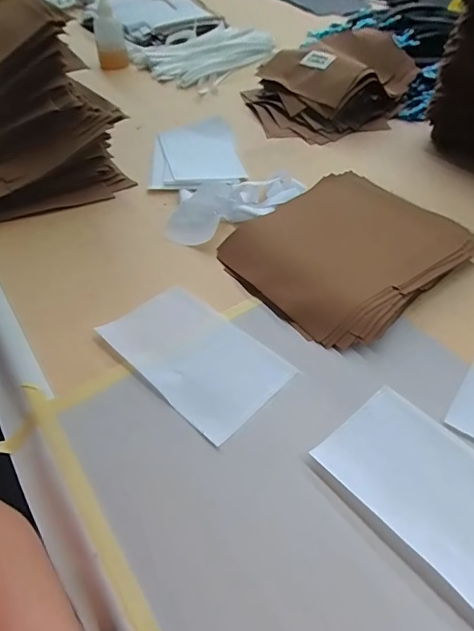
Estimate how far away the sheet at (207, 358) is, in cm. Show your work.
Endpoints: (145, 302), (256, 412)
True span ≈ 15.4 cm
Span in the image = √((256 − 145)² + (412 − 302)²) = 156 px
Focal length ≈ 440 px
Distance = focal length × true span / span in the image = 440 × 15.4 / 156 = 43.4 cm
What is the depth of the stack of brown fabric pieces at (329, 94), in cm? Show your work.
Endpoints: (252, 113), (415, 64)
True span ≈ 31.9 cm
Span in the image = √((415 − 252)² + (113 − 64)²) = 170 px
Distance = focal length × true span / span in the image = 440 × 31.9 / 170 = 82.6 cm
